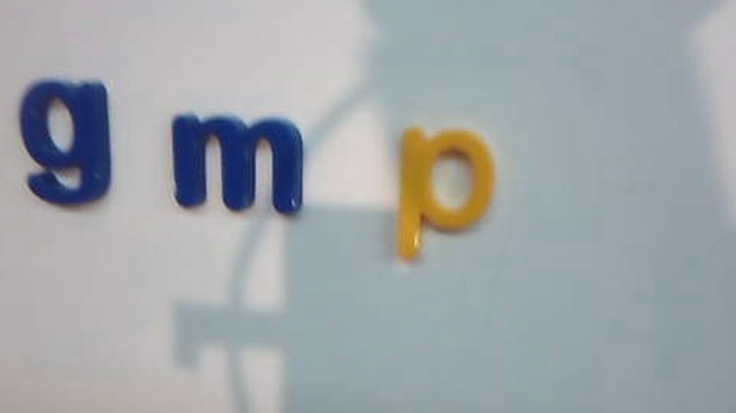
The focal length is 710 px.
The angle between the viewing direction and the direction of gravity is 14 degrees.
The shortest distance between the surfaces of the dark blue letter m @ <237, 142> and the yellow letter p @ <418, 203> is 1 inch.
